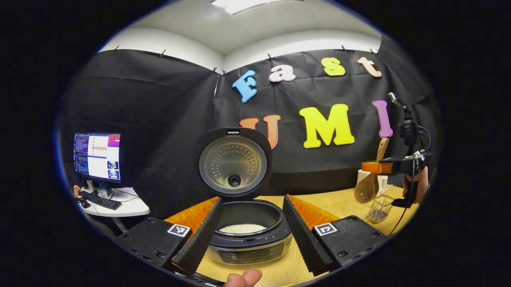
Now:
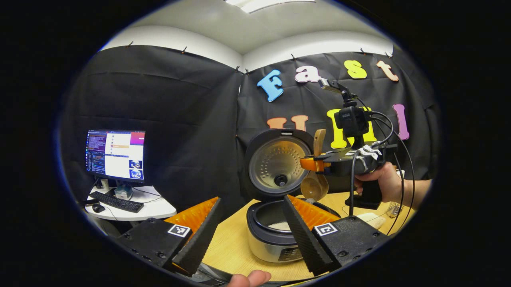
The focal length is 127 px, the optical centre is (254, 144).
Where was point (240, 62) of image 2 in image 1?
[221, 63]
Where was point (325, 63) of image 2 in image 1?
[301, 61]
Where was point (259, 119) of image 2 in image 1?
[232, 120]
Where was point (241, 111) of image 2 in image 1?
[215, 112]
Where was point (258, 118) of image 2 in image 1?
[231, 119]
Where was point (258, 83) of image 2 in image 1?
[233, 84]
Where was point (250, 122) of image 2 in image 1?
[223, 123]
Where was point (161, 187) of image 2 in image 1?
[138, 188]
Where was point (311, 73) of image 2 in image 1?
[286, 72]
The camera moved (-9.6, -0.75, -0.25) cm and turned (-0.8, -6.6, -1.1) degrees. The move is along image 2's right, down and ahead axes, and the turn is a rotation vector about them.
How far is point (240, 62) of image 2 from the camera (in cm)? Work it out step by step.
Same point in image 1: (221, 63)
Lens distortion: too large to triangulate
Depth by eye ≈ 154.1 cm
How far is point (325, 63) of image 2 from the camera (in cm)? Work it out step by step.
Same point in image 1: (301, 61)
Lens distortion: too large to triangulate
Depth by eye ≈ 68.8 cm
